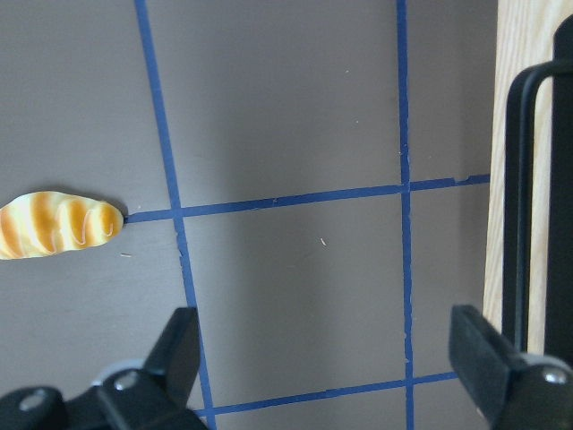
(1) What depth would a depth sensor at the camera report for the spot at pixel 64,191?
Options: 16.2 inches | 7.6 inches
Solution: 16.2 inches
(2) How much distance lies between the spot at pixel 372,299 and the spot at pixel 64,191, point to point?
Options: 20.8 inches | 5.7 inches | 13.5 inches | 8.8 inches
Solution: 13.5 inches
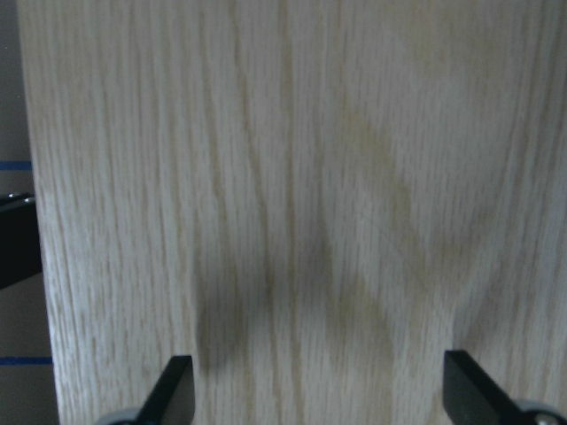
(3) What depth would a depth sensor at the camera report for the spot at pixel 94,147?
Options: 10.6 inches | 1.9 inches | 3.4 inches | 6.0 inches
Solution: 6.0 inches
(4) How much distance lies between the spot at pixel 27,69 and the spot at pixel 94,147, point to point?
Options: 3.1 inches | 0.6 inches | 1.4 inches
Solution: 1.4 inches
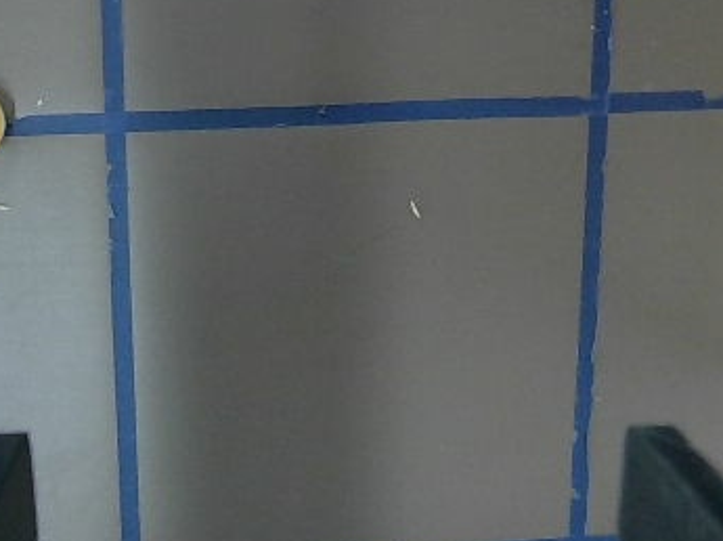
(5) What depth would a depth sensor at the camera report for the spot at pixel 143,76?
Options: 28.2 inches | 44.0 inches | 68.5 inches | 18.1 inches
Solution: 18.1 inches
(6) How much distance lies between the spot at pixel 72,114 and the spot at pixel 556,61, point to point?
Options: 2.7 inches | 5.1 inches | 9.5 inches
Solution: 9.5 inches
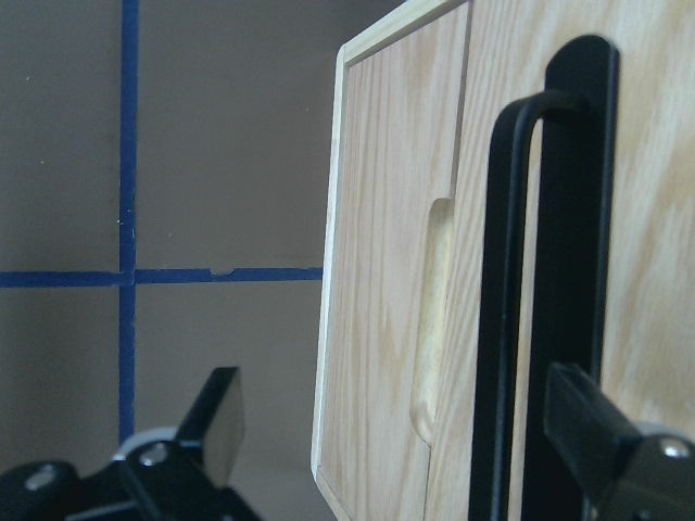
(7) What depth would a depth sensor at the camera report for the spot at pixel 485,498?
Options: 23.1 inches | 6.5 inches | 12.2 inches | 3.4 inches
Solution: 6.5 inches
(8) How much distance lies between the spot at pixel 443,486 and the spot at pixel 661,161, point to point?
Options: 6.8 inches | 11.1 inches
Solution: 6.8 inches
